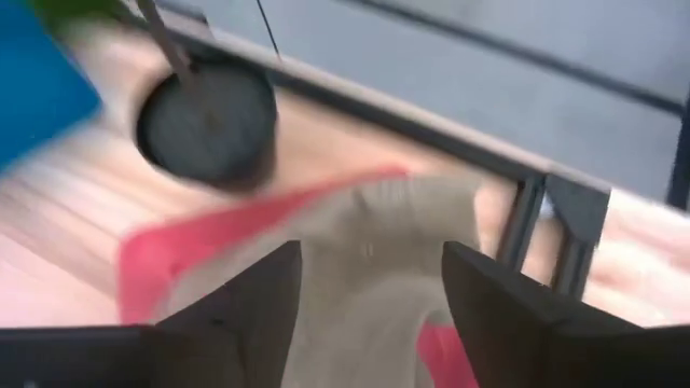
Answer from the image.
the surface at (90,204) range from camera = 36.8 cm
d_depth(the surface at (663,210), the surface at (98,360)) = 30.9 cm
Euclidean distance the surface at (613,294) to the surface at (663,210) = 10.7 cm
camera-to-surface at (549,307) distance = 6.5 cm
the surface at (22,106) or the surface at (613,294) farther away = The surface at (22,106)
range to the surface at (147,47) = 43.9 cm
